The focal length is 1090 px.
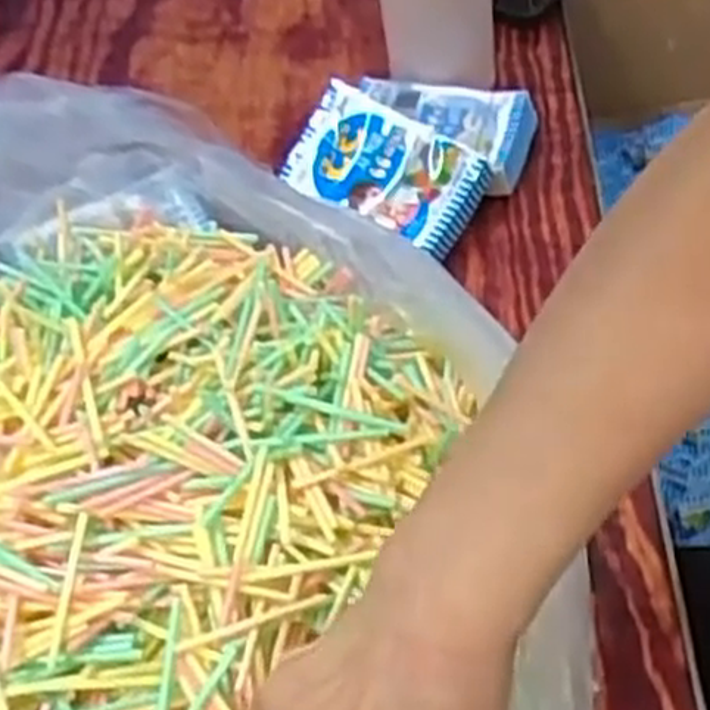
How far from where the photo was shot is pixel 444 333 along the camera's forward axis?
53.5 centimetres

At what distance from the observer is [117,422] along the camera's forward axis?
0.496m

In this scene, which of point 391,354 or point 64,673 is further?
point 391,354

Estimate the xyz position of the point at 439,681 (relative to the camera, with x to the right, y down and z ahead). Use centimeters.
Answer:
(2.8, 10.5, 35.9)

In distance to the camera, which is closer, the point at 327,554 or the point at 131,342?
the point at 327,554

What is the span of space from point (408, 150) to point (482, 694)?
1.140ft

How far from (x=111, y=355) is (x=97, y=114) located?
0.499 ft

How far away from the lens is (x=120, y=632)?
458mm

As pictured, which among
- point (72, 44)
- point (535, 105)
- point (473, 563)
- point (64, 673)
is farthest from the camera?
point (72, 44)

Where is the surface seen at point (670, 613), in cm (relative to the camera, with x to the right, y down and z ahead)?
(13.6, 11.1, 46.9)

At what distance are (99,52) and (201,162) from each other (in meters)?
0.271

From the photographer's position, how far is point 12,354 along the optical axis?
1.743 feet

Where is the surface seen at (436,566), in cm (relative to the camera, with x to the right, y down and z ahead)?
(2.7, 6.8, 35.4)

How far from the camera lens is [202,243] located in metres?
0.565

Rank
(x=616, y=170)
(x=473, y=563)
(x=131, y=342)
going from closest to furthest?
1. (x=473, y=563)
2. (x=131, y=342)
3. (x=616, y=170)

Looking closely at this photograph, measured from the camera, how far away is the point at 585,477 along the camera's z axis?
1.117ft

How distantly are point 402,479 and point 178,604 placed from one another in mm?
107

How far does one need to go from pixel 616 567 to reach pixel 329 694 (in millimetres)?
165

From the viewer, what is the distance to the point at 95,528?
475 mm

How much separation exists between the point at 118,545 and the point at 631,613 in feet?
0.721

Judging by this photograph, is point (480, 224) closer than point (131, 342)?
No

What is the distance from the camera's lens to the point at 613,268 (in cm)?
34.0

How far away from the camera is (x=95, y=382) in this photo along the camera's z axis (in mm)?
510
